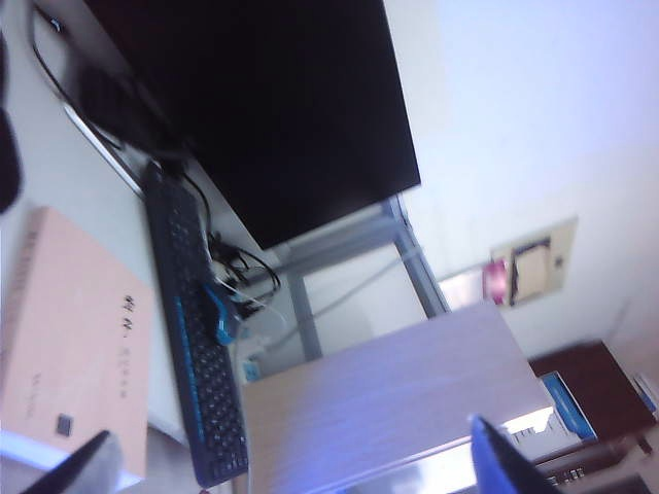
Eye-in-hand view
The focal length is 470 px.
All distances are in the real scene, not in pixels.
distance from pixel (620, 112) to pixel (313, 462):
97.8 centimeters.
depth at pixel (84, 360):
39.5 centimeters.
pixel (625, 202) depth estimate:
132.4 centimeters.
